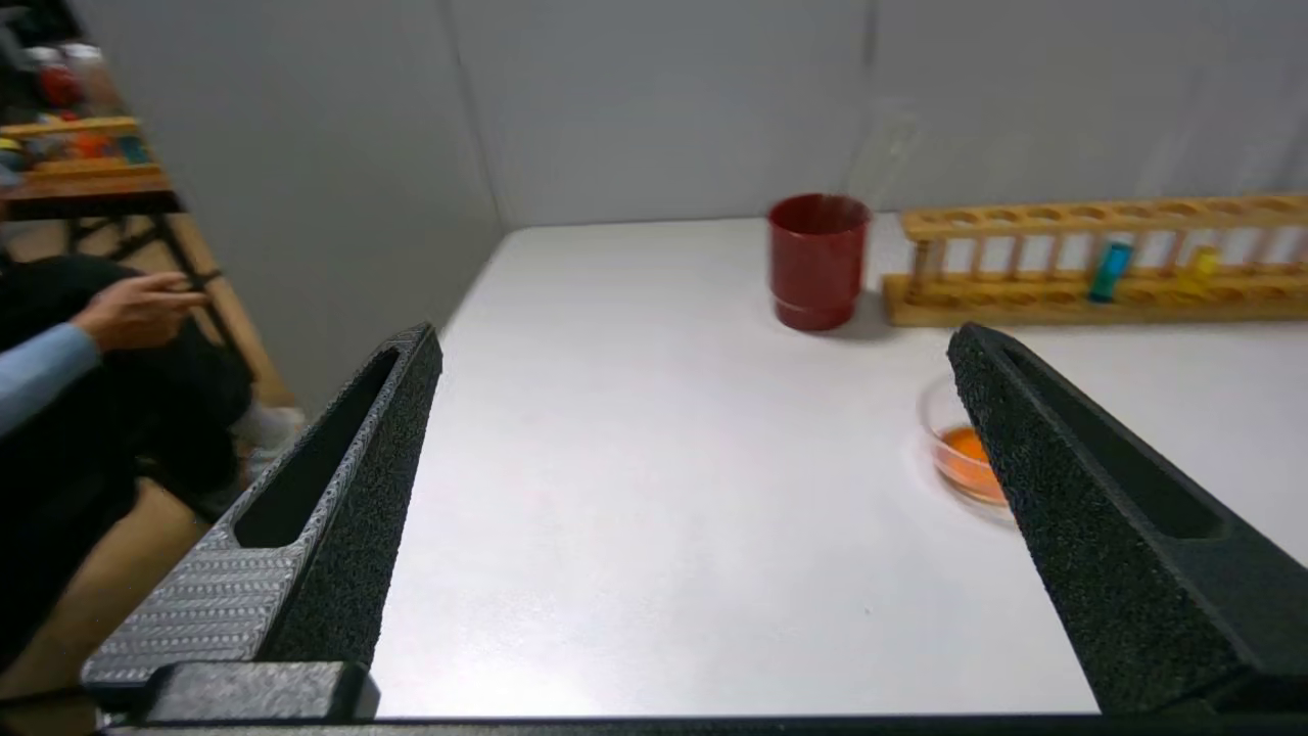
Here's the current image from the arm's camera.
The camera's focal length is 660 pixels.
Along its longest axis, how long is the dark red cup?
1: 63 millimeters
2: 113 millimeters
3: 204 millimeters
4: 35 millimeters
Answer: 2: 113 millimeters
Check whether the width of the dark red cup is under 160 millimeters.
1: No
2: Yes
Answer: 2: Yes
What distance separates the dark red cup from the camera?
1: 158 millimeters
2: 502 millimeters
3: 282 millimeters
4: 894 millimeters
Answer: 2: 502 millimeters
